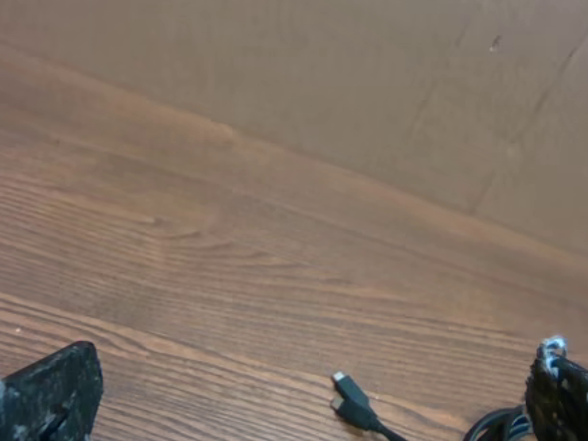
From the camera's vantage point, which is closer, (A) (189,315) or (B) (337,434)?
(B) (337,434)

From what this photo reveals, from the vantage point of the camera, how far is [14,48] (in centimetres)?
57.3

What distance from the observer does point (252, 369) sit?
0.971 ft

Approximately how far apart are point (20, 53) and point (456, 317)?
605mm

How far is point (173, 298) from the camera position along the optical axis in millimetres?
325

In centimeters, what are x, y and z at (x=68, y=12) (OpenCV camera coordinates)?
(-27.9, -25.8, 55.5)

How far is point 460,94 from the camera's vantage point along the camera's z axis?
0.569 metres

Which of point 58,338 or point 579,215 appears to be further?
point 579,215

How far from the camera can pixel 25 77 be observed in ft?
1.710

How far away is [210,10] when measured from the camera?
1.774 ft

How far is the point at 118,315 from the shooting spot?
0.975 ft

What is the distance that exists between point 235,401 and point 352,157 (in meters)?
0.423

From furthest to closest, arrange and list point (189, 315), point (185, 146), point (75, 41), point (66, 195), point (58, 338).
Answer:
point (75, 41) > point (185, 146) > point (66, 195) > point (189, 315) > point (58, 338)

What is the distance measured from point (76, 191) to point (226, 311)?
0.173 metres

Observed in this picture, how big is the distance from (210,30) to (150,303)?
38.1 cm

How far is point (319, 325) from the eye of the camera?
0.351 m

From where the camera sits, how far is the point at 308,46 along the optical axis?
21.79 inches

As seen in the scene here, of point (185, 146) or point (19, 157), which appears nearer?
point (19, 157)

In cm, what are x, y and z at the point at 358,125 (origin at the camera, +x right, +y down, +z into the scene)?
(9.0, -13.2, 60.0)

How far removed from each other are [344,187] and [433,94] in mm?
173

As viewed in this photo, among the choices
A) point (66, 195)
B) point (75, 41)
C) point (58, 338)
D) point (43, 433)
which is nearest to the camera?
point (43, 433)

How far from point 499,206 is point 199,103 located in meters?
0.464

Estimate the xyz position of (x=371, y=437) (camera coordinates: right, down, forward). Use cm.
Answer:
(5.0, 14.1, 28.3)
